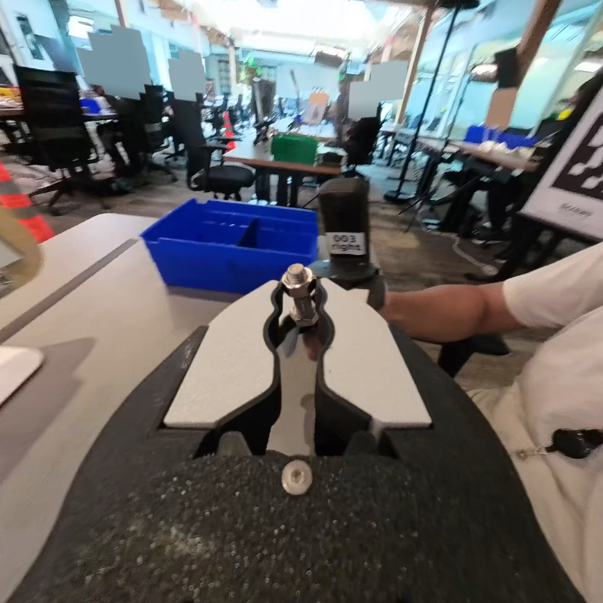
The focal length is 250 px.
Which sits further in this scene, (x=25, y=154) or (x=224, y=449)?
(x=25, y=154)

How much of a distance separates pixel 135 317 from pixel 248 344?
40.1cm

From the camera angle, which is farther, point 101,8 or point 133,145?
point 101,8

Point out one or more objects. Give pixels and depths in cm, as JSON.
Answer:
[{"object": "nut", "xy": [296, 279], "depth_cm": 12.6}, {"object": "small white label", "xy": [346, 242], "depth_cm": 26.6}, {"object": "card", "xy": [584, 156], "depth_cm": 56.4}, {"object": "blue bin", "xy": [228, 248], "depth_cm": 40.1}, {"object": "table", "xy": [98, 319], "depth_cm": 39.2}, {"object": "bolt", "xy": [301, 303], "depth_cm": 13.5}]

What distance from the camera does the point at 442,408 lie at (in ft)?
0.216

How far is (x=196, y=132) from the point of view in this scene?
2.023m

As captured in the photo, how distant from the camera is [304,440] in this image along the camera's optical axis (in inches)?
11.04

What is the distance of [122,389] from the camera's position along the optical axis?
30.8 centimetres

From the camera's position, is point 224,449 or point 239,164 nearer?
point 224,449

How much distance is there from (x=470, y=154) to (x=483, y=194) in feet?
5.676

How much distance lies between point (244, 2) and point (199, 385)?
7.583 m

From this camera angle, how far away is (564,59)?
3.490 metres

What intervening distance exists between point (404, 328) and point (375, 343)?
1.183ft

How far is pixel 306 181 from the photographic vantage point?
3778 mm

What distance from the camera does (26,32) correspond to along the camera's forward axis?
163.63 inches

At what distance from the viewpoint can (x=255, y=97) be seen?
7.681 feet

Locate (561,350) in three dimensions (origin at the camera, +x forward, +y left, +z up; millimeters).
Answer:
(342, -351, -66)

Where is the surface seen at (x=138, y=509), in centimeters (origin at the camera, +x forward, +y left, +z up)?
(4.5, 2.9, -3.7)
